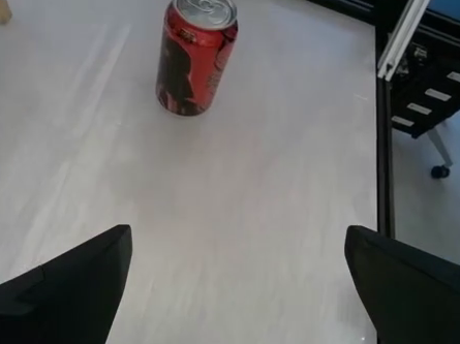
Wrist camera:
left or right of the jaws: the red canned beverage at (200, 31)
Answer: left
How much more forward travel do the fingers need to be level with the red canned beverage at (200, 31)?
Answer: 8.2 inches
